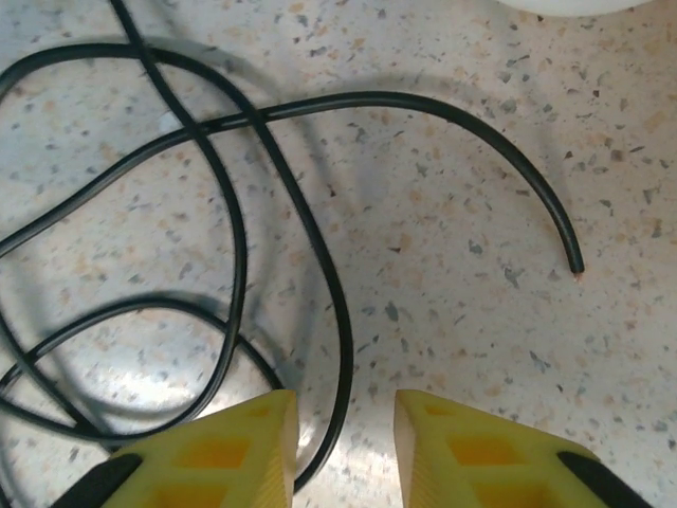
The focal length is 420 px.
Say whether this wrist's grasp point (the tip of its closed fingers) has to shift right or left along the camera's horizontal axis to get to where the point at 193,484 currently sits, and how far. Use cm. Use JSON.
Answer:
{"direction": "left", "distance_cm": 2.2}

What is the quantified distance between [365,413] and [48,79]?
117mm

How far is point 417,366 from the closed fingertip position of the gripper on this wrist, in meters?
0.03

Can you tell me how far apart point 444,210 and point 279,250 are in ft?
0.14

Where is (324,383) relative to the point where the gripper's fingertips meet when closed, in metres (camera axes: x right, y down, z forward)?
(-0.006, -0.002, 0.016)

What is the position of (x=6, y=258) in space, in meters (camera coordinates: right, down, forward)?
(-0.088, 0.000, 0.108)

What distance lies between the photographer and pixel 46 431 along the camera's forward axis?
0.11m

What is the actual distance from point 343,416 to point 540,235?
6.8 centimetres

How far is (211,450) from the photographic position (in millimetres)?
73

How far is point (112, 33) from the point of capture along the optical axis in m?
0.10

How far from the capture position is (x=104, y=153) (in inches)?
4.10

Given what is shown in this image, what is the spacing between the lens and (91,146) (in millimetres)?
104

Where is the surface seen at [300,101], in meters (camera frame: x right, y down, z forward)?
(-0.009, -0.038, 0.100)

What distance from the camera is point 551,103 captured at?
0.325 ft

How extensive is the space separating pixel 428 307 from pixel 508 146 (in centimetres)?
4.4

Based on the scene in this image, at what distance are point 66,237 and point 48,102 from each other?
3.4 cm

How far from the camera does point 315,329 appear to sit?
10.8cm

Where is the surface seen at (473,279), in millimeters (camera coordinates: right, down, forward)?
(34, 5, 105)

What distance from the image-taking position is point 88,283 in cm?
10.8

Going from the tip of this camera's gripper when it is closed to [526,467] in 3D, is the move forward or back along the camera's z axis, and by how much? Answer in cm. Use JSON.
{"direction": "back", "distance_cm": 3.3}

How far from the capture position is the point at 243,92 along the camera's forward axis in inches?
3.99

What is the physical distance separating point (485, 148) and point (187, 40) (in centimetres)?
7.7
